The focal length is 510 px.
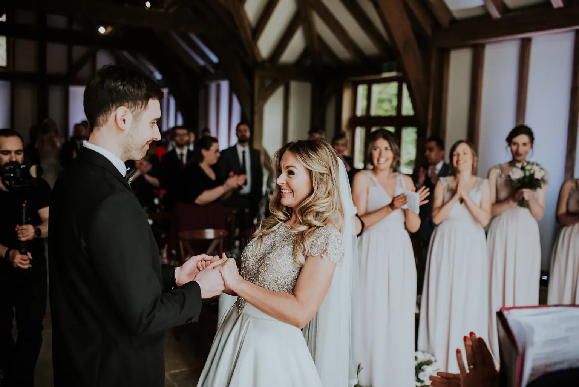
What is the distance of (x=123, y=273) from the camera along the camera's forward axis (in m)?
1.42

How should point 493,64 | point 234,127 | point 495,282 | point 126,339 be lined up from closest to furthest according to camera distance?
point 126,339
point 495,282
point 493,64
point 234,127

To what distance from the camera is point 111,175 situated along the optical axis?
1.53m

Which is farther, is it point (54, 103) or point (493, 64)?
point (54, 103)

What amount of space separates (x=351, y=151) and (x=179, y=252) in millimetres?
5533

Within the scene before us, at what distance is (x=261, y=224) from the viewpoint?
88.4 inches

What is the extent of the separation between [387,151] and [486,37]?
367 cm

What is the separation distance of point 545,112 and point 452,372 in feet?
12.2

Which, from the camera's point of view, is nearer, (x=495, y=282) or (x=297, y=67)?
(x=495, y=282)

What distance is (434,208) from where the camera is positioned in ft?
13.4

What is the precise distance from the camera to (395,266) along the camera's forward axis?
137 inches

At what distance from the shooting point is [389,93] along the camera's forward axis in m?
8.90

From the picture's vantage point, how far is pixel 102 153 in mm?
1553

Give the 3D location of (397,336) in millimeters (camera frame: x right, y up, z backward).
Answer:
(713, -948, -3410)

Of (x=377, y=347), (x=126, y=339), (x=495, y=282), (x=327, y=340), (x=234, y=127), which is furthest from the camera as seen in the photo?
(x=234, y=127)

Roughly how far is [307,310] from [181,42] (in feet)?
40.4

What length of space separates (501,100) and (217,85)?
8.20m

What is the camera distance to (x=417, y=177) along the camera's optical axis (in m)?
6.23

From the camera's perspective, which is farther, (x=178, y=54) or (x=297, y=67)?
(x=178, y=54)

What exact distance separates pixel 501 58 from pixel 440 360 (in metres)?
4.30

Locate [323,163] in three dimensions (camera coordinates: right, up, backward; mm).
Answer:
(138, 121, -2057)

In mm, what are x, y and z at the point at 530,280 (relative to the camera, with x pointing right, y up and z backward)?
(1975, -708, -4211)

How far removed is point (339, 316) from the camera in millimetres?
2289
